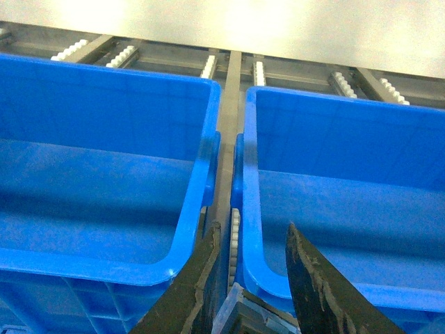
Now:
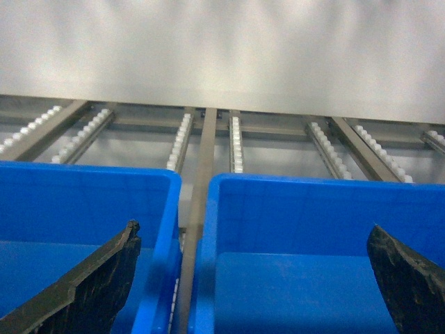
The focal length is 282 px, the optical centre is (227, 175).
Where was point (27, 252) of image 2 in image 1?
[72, 155]
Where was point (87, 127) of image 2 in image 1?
[114, 60]
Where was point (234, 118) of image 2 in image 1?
[258, 63]
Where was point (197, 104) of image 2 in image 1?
[222, 46]
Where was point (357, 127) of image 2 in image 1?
[382, 80]
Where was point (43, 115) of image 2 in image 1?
[71, 47]
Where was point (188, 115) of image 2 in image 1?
[213, 57]
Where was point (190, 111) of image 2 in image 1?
[214, 53]
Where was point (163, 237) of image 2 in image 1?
[209, 126]
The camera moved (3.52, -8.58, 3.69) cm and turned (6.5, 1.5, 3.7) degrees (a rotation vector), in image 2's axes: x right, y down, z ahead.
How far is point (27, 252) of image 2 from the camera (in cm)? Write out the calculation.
Match in image 1: (72, 155)
Lens distortion: small
Without the rotation = (72, 155) rotated by (-6.5, -1.5, -3.7) degrees = (62, 197)
Shift in y = 197 - 252 = -55 px
Pixels from centre = 197 - 175 = 22 px
Depth = (focal length * move down - pixels from centre * move ahead) / shift = (282 * (-8.58) - 22 * 3.69) / (-55) = (-2419.56 - 81.18) / (-55) = -2500.74 / (-55) = 45.5 cm
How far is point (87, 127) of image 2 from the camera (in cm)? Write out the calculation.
Match in image 1: (114, 60)
Lens distortion: small
Without the rotation = (114, 60) rotated by (-6.5, -1.5, -3.7) degrees = (104, 102)
Shift in y = 102 - 127 = -25 px
Pixels from centre = 102 - 175 = -73 px
Depth = (focal length * move down - pixels from centre * move ahead) / shift = (282 * (-8.58) - (-73) * 3.69) / (-25) = (-2419.56 - (-269.37)) / (-25) = -2150.19 / (-25) = 86.0 cm
